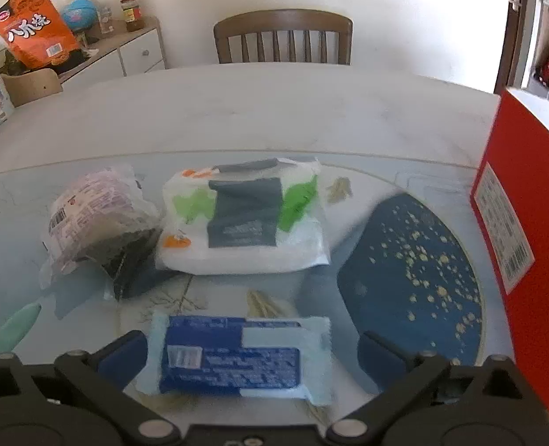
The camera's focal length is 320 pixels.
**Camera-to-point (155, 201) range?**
about 0.269 metres

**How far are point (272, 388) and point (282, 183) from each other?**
about 0.119 metres

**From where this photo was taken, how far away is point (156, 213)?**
about 0.219 metres

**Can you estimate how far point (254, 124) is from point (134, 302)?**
about 0.243 metres

